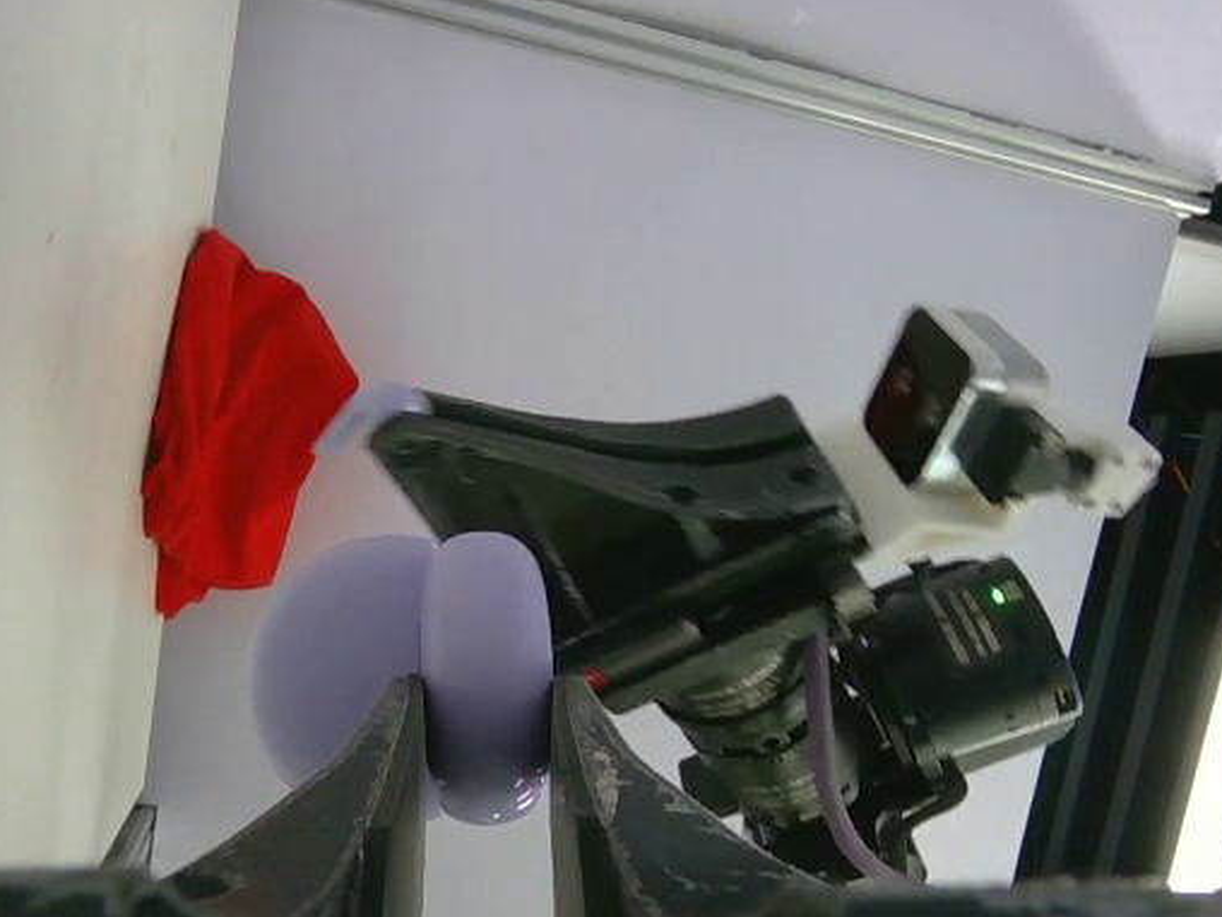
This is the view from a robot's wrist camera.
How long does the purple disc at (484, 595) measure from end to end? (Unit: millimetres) About 44 mm.
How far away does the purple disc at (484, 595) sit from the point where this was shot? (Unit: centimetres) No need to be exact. About 14 cm.
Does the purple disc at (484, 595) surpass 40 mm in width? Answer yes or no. No.
